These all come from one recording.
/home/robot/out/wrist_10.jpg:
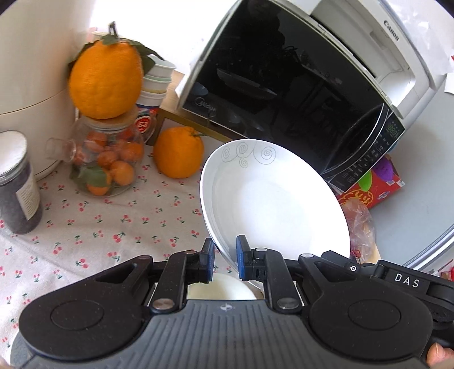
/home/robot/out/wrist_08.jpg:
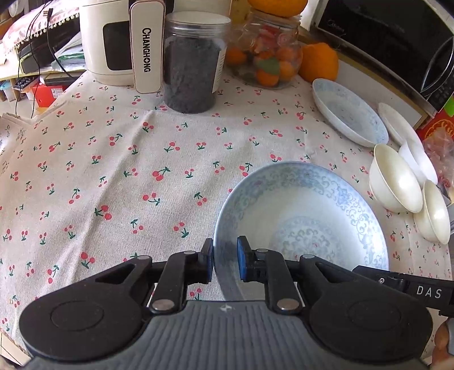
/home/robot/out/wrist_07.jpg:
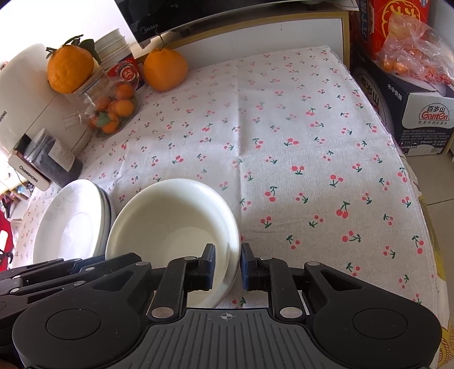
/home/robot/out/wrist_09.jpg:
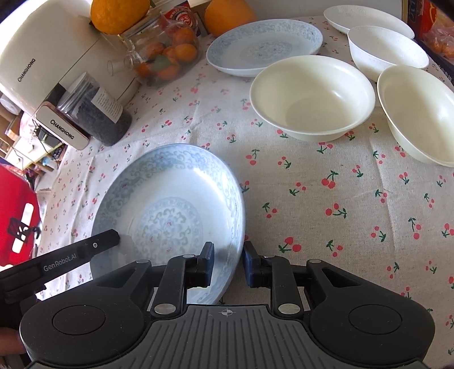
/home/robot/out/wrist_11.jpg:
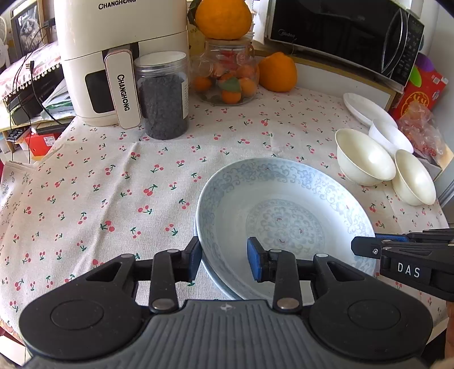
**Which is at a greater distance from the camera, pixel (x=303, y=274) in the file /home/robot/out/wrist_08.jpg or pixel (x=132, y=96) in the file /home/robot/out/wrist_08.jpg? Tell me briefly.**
Pixel (x=132, y=96) in the file /home/robot/out/wrist_08.jpg is more distant.

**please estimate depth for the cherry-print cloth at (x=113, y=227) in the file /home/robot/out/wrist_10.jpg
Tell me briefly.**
The camera is 27 centimetres from the cherry-print cloth at (x=113, y=227) in the file /home/robot/out/wrist_10.jpg.

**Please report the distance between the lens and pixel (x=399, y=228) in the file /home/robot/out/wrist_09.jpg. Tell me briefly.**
Looks like 13 centimetres.

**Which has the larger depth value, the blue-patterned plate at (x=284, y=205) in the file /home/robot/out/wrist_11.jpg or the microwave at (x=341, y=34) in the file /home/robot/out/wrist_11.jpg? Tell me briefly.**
The microwave is the more distant one.

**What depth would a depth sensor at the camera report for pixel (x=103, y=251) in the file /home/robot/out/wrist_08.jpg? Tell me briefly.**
The depth is 15 centimetres.

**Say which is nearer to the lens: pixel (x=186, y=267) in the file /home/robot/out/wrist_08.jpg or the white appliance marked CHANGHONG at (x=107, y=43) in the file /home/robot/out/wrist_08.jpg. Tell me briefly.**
Pixel (x=186, y=267) in the file /home/robot/out/wrist_08.jpg is closer.

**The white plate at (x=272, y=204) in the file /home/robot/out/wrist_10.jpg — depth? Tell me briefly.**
Maybe 22 centimetres.

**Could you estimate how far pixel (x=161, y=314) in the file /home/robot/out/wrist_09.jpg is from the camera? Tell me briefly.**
The depth is 5 centimetres.

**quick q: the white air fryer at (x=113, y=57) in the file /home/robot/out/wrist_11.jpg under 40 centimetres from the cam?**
yes

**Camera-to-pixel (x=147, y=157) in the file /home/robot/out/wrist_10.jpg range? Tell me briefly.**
Somewhere near 39 centimetres.

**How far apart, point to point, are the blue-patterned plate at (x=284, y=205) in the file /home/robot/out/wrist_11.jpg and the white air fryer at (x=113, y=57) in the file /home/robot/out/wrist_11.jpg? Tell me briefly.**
Somewhere around 26 centimetres.

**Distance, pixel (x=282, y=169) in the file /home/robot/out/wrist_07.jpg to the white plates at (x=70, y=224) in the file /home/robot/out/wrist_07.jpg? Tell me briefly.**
approx 31 centimetres

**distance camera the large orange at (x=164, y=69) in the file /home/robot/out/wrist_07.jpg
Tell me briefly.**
It's about 39 centimetres away.

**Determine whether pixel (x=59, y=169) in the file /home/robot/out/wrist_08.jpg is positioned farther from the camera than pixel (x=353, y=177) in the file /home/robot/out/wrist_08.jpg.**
no

